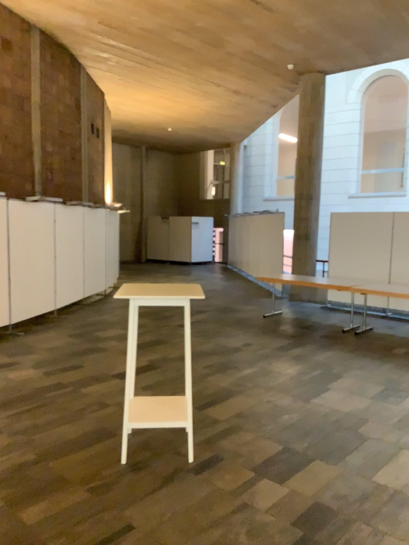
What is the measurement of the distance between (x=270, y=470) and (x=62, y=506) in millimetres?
1336

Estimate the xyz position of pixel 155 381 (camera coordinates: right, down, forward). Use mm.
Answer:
(-477, 1137, 4531)

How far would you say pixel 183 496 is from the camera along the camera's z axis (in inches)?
109

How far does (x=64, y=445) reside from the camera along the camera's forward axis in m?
3.35

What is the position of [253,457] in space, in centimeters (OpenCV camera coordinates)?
(35, 135, 322)

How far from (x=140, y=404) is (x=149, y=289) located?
89 centimetres

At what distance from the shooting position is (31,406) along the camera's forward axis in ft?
13.1

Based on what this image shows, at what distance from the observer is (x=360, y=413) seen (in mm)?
4012

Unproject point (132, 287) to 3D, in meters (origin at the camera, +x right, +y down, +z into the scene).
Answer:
(-0.50, 0.14, 3.17)

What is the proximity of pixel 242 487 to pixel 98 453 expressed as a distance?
1.06 m

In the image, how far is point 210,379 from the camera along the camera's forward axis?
4.77 metres

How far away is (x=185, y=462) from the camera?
10.3 ft

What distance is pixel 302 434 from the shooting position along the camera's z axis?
11.8ft

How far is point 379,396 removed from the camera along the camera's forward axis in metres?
4.39

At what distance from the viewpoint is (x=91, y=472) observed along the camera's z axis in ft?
9.82
